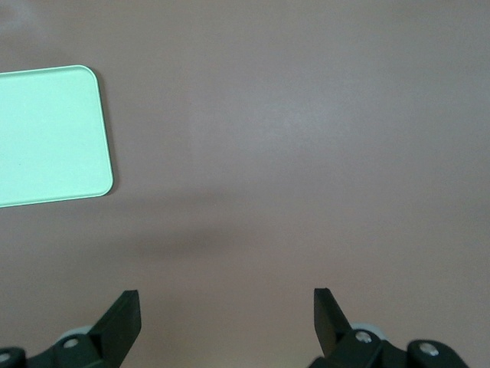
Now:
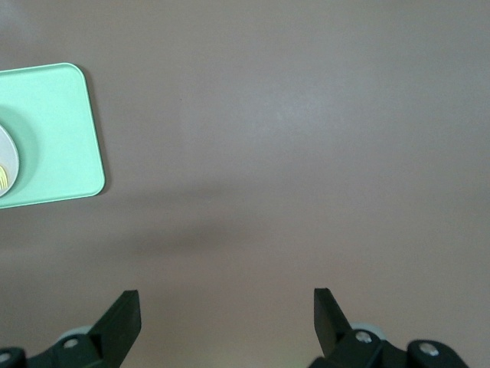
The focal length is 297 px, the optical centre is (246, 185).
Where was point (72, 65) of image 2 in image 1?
[85, 67]
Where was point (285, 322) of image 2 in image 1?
[287, 326]
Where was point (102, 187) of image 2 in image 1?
[110, 188]
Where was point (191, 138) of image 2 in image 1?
[199, 142]
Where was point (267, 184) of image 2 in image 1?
[273, 189]
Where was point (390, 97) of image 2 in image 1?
[395, 107]
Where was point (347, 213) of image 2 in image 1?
[350, 219]
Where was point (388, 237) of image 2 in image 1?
[391, 244]
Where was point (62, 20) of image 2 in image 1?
[77, 23]
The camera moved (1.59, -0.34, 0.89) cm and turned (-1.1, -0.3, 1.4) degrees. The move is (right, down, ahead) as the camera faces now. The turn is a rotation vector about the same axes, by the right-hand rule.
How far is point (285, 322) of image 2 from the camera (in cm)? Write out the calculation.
Same point in image 1: (287, 326)
Lens distortion: small
Corrected for the turn = (287, 326) rotated by (1.1, 0.3, -1.4) degrees = (292, 318)
Parallax in x = 292 - 285 = 7 px, too small to triangulate
Depth by eye ~ 66.1 cm
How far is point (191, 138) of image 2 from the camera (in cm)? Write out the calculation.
Same point in image 1: (199, 142)
Lens distortion: small
Corrected for the turn = (199, 142) rotated by (1.1, 0.3, -1.4) degrees = (199, 137)
Parallax in x = 199 - 191 = 8 px, too small to triangulate
Depth by eye ~ 60.5 cm
